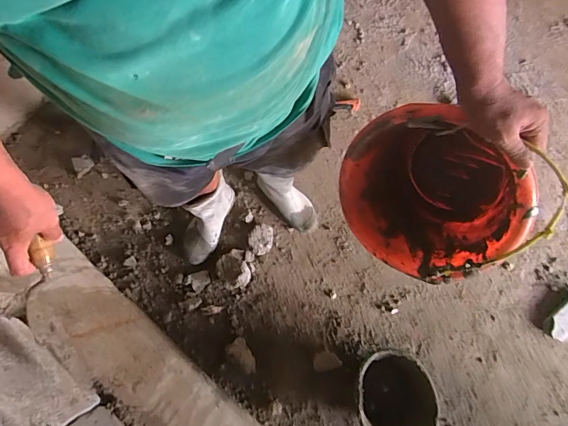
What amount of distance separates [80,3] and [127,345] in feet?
2.770

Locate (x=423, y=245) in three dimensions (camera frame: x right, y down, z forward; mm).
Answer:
(251, 59, 679)

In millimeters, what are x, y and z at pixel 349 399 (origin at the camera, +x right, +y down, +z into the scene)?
(197, 556, 1128)

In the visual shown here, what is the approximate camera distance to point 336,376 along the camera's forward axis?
1.149 metres

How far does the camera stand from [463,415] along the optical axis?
3.727 ft

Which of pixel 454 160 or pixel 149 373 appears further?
pixel 149 373

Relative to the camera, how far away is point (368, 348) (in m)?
1.166

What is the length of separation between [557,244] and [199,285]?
1.187 meters

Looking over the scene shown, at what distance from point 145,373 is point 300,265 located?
0.573m

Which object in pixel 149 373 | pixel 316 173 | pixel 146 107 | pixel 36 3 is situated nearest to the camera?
pixel 36 3

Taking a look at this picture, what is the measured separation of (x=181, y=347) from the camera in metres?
1.159

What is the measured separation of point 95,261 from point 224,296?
43.4cm

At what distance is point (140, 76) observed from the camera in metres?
0.252

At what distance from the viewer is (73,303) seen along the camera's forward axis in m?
0.866

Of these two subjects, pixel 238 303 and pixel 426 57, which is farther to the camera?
pixel 426 57

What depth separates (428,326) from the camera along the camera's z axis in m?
1.197

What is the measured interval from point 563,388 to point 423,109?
113.6 cm

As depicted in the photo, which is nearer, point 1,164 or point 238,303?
point 1,164

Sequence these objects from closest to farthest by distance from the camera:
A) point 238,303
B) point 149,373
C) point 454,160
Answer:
point 454,160 → point 149,373 → point 238,303

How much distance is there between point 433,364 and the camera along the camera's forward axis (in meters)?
1.156

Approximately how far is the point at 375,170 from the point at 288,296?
23.80 inches

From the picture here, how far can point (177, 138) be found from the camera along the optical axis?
335 millimetres

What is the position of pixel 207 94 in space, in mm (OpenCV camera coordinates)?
(-57, -88, 276)
